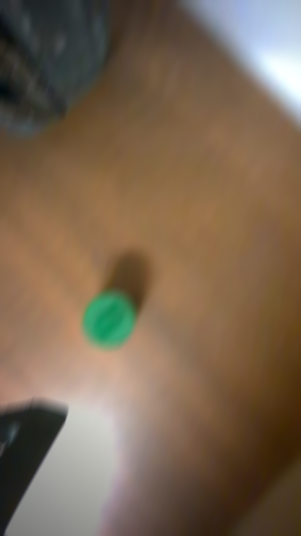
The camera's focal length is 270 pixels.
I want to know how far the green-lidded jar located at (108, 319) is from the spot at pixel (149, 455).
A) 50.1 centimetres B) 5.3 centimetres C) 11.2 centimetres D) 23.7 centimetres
D) 23.7 centimetres
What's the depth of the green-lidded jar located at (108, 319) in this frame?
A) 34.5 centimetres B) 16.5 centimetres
A) 34.5 centimetres
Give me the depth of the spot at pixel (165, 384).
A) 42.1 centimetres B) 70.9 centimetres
A) 42.1 centimetres
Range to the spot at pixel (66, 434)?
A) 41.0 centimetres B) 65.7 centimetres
A) 41.0 centimetres
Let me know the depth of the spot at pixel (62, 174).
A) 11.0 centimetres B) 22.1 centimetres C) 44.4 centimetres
C) 44.4 centimetres
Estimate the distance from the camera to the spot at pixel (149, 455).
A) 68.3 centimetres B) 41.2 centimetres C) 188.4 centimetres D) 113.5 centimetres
B) 41.2 centimetres
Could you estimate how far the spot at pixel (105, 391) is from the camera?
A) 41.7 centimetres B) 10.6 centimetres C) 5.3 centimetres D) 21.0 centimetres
A) 41.7 centimetres
